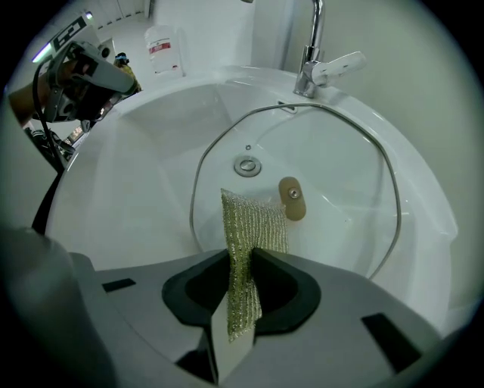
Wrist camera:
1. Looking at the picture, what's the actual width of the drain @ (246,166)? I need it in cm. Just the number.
6.4
